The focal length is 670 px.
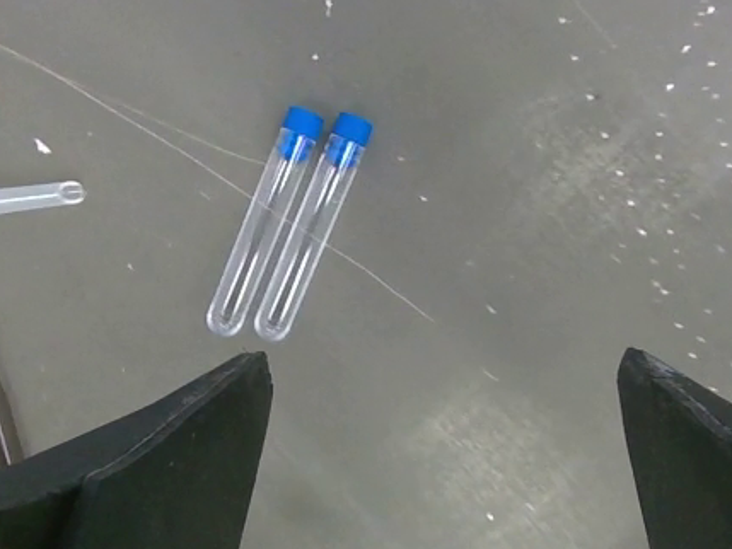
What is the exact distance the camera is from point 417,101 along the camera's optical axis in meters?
0.24

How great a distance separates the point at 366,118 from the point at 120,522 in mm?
184

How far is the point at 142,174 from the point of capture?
0.25 m

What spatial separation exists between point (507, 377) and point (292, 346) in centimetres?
8.0

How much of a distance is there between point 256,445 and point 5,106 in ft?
0.58

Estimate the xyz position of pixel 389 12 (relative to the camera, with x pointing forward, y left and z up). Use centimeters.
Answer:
(24.3, -0.9, 9.5)

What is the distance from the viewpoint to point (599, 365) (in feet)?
0.80

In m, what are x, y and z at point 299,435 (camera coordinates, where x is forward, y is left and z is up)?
(0.249, 0.024, -0.060)

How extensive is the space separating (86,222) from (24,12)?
7.6 cm

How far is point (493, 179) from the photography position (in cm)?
24.4

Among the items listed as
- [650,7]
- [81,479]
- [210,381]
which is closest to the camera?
[81,479]

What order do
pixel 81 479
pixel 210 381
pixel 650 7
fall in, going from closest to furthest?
pixel 81 479, pixel 210 381, pixel 650 7

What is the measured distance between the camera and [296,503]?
250mm

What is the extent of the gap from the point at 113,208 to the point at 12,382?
2.85 inches

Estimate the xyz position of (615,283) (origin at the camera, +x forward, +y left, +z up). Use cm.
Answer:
(24.3, -9.4, -0.4)

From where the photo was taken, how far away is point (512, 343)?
0.24 meters

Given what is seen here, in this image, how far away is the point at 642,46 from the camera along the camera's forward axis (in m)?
0.24

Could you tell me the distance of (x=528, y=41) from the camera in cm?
24.2

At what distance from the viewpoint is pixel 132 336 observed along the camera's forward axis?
9.83 inches

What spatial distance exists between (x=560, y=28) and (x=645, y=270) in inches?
3.77

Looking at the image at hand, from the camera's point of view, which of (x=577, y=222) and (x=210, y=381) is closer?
(x=210, y=381)

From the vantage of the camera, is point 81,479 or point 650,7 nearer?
point 81,479

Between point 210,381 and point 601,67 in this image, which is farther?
point 601,67
